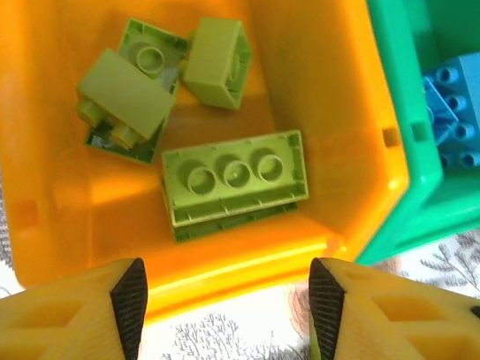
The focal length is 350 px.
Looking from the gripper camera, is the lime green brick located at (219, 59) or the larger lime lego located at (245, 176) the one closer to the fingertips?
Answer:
The larger lime lego.
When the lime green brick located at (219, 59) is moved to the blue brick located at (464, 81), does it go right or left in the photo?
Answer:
Right.
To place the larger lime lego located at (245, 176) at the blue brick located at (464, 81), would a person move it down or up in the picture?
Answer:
Up.
